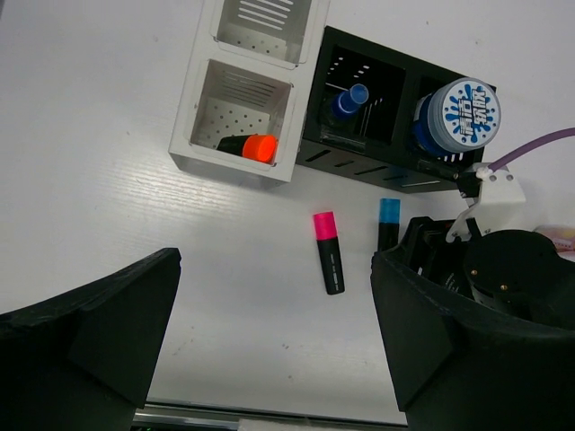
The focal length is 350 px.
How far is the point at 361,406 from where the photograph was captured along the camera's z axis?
47.0 centimetres

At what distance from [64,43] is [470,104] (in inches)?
16.80

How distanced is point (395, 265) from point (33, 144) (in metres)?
0.42

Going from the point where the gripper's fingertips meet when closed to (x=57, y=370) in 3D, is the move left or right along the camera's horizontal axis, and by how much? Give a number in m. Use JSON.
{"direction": "left", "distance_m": 0.042}

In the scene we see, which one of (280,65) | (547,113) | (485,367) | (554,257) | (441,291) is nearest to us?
(485,367)

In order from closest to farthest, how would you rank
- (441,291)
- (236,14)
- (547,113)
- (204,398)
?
(441,291) < (236,14) < (204,398) < (547,113)

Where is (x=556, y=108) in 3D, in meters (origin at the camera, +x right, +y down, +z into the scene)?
(0.410, -0.169, 0.532)

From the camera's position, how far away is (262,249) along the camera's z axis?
0.44 meters

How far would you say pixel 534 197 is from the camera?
1.722 feet

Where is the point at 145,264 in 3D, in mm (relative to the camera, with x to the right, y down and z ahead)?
(-48, 16, 120)

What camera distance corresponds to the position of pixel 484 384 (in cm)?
6.3

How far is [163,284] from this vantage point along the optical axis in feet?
0.43

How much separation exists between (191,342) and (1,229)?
0.792 feet

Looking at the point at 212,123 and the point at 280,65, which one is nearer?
the point at 280,65

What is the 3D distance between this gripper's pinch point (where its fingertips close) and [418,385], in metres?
0.07

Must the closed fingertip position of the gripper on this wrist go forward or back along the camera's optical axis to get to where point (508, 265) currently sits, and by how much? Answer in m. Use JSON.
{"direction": "forward", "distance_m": 0.086}

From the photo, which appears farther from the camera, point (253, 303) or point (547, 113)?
point (547, 113)

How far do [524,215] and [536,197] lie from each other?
0.04 metres

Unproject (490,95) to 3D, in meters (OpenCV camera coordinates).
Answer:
(0.182, -0.111, 0.315)

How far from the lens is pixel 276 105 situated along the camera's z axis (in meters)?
0.38

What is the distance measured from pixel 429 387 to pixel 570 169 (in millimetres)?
616

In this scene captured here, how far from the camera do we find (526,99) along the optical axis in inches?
20.45

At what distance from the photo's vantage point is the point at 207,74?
300mm

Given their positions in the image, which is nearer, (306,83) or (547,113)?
(306,83)

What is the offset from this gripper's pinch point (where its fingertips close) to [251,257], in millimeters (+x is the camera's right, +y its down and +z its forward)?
(-39, 31, 285)

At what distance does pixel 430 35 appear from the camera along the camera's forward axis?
48.4 centimetres

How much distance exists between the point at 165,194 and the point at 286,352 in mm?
245
